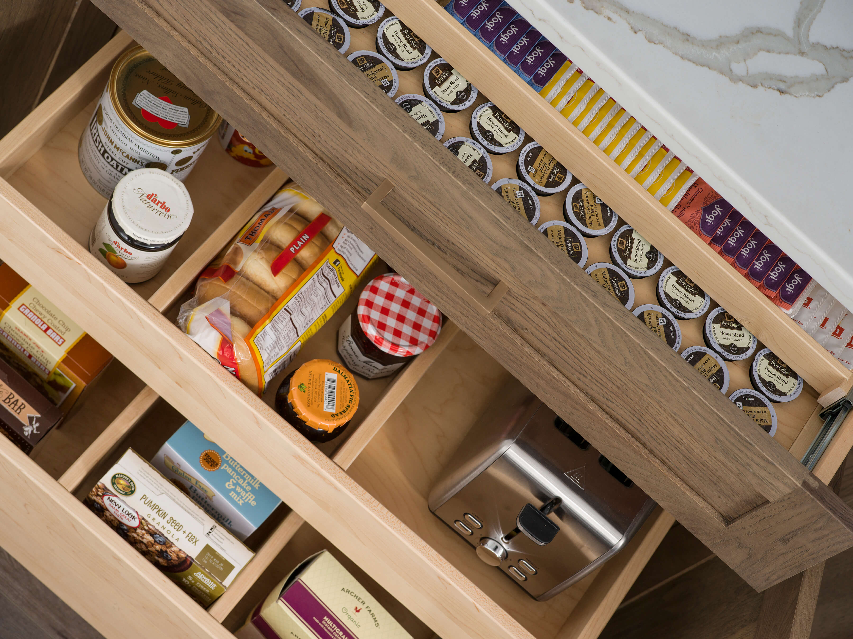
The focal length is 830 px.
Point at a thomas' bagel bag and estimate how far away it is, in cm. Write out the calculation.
Location: (274, 287)
Edge pixels: (215, 357), (331, 217)
Span in the image = √((331 - 215)² + (357 - 217)²) = 182 px
Actual span ≈ 17.0 cm
Depth = focal length · actual span / span in the image = 830 · 17.0 / 182 = 77.5 cm
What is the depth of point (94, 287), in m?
0.715
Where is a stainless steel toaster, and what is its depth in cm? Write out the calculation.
Location: (537, 497)
Edge pixels: (461, 443), (617, 552)
Span in the image = √((617 - 461)² + (552 - 443)²) = 190 px
Actual span ≈ 18.2 cm
Depth = focal length · actual span / span in the image = 830 · 18.2 / 190 = 79.5 cm
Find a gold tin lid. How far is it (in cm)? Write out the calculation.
Location: (160, 101)
Edge pixels: (113, 66), (206, 139)
Span in the image = √((206 - 113)² + (139 - 66)²) = 118 px
Actual span ≈ 10.9 cm
Depth = focal length · actual span / span in the image = 830 · 10.9 / 118 = 76.7 cm
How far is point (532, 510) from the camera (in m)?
0.778
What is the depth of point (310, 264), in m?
0.795
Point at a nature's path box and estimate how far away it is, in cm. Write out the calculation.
Location: (168, 527)
Edge pixels: (105, 474), (229, 582)
Span in the image = √((229 - 105)² + (582 - 474)²) = 164 px
Actual span ≈ 15.6 cm
Depth = focal length · actual span / span in the image = 830 · 15.6 / 164 = 79.0 cm
